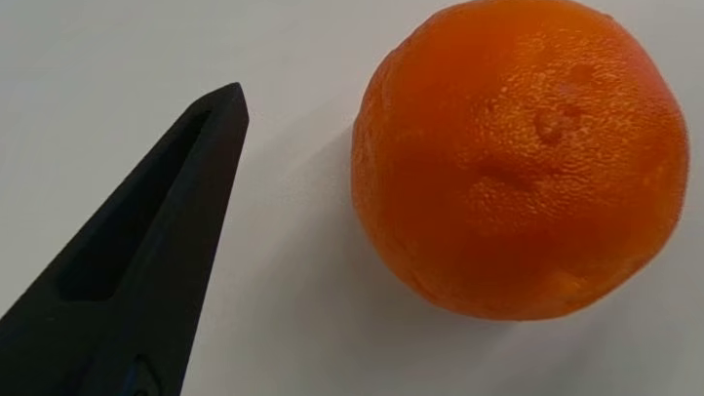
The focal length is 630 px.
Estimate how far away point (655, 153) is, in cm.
12.2
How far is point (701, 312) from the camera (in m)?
0.190
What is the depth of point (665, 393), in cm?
18.4
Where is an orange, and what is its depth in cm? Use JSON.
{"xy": [519, 131], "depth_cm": 11.5}
